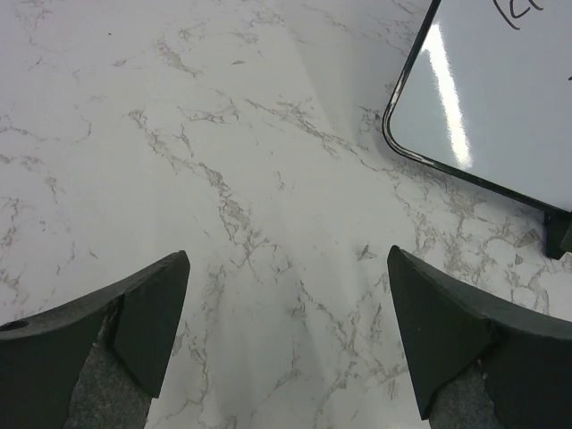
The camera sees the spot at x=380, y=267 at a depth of 23.8 cm.
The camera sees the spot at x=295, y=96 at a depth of 32.4 cm.
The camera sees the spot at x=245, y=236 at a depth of 24.3 cm.
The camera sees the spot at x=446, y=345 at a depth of 9.0 cm.
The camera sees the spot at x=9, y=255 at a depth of 22.3 cm.
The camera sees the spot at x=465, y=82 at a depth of 25.3 cm.
